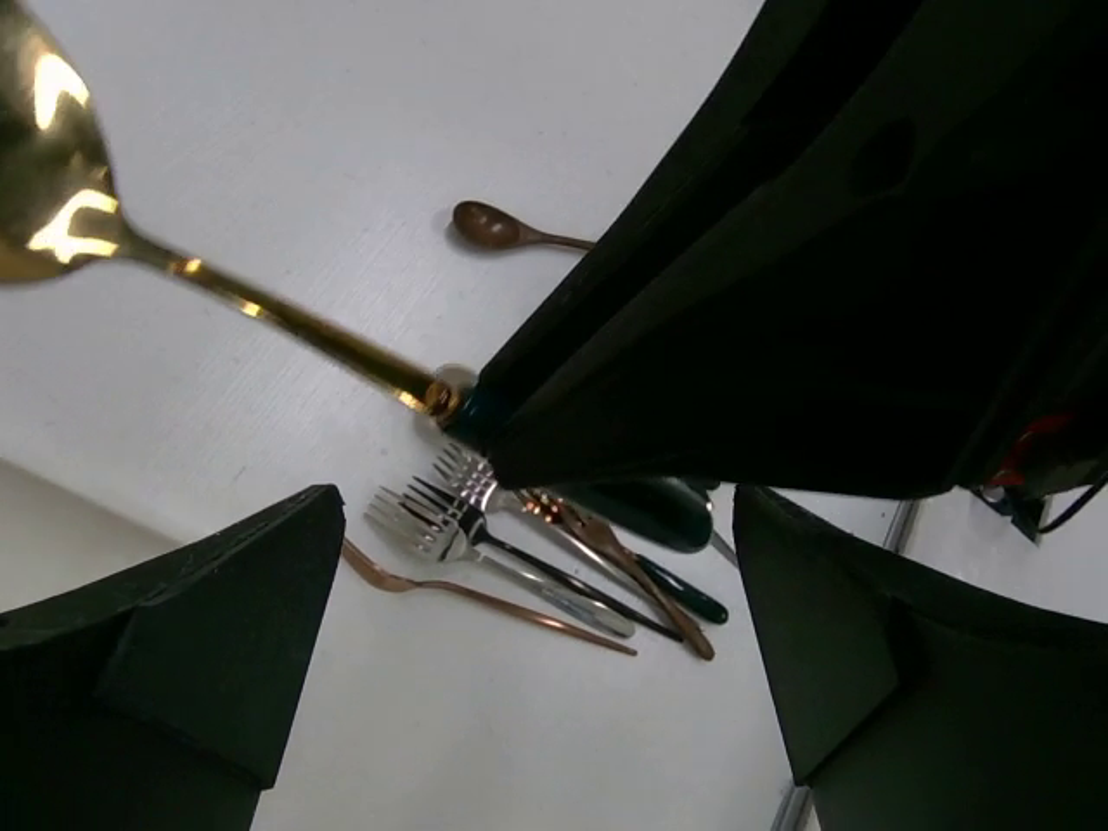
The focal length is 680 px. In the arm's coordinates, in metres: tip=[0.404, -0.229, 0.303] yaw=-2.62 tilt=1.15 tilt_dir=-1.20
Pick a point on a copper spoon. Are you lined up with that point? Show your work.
Copper spoon: pixel (487, 225)
Spot straight below the gripper: (532, 498)
Gap right in the image ≈ 0.044 m, ignoring height (the point only appears left of the landing spot because of the viewpoint)
Gap up in the image ≈ 0.215 m
Image right, in the arm's axes = (cos(yaw), sin(yaw)) = (cos(-2.62), sin(-2.62)) = (-0.867, -0.498)
Image up, in the arm's axes = (-sin(yaw), cos(yaw)) = (0.498, -0.867)
Move = gap right × image right + gap up × image up = 0.044 × (-0.867, -0.498) + 0.215 × (0.498, -0.867) = (0.069, -0.208) m
Target = tip + move = (0.404, -0.229) + (0.069, -0.208) = (0.473, -0.437) m
Distance to move = √(0.069² + (-0.208)²) = 0.219 m
Lined up (within 0.02 m)? 0.219 ≥ 0.02, so no
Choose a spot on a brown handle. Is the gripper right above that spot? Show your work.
Brown handle: pixel (482, 598)
Spot straight below the gripper: (532, 498)
Gap right in the image ≈ 0.050 m, ignoring height (the point only appears left of the landing spot because of the viewpoint)
Gap up in the image ≈ -0.025 m
Image right, in the arm's axes = (cos(yaw), sin(yaw)) = (cos(-2.62), sin(-2.62)) = (-0.867, -0.498)
Image up, in the arm's axes = (-sin(yaw), cos(yaw)) = (0.498, -0.867)
Move = gap right × image right + gap up × image up = 0.050 × (-0.867, -0.498) + (-0.025) × (0.498, -0.867) = (-0.056, -0.003) m
Target = tip + move = (0.404, -0.229) + (-0.056, -0.003) = (0.348, -0.232) m
Distance to move = √((-0.056)² + (-0.003)²) = 0.056 m
Lined up (within 0.02 m)? 0.056 ≥ 0.02, so no
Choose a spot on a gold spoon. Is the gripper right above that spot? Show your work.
Gold spoon: pixel (63, 224)
Spot straight below the gripper: (532, 498)
Gap right in the image ≈ -0.198 m
Gap up in the image ≈ 0.182 m
Image right, in the arm's axes = (cos(yaw), sin(yaw)) = (cos(-2.62), sin(-2.62)) = (-0.867, -0.498)
Image up, in the arm's axes = (-sin(yaw), cos(yaw)) = (0.498, -0.867)
Move = gap right × image right + gap up × image up = -0.198 × (-0.867, -0.498) + 0.182 × (0.498, -0.867) = (0.262, -0.059) m
Target = tip + move = (0.404, -0.229) + (0.262, -0.059) = (0.666, -0.288) m
Distance to move = √(0.262² + (-0.059)²) = 0.269 m
Lined up (within 0.02 m)? 0.269 ≥ 0.02, so no
